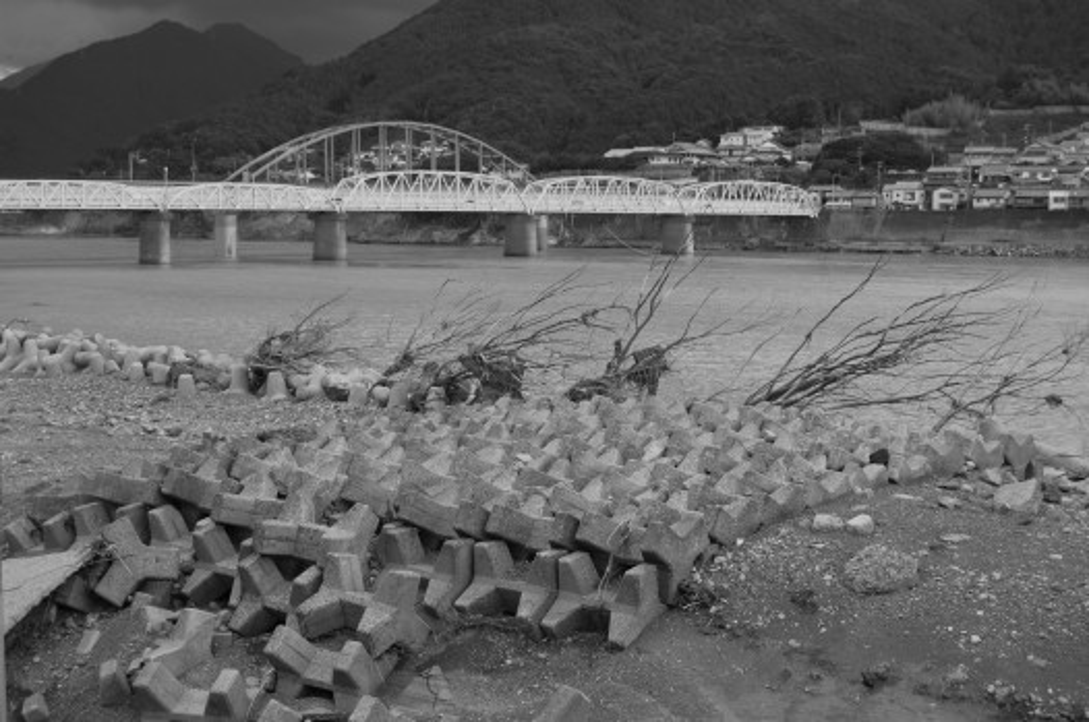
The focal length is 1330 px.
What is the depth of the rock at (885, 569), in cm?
510.2
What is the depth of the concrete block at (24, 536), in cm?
559.8
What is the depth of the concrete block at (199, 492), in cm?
567.2
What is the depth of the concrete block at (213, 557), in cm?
525.8
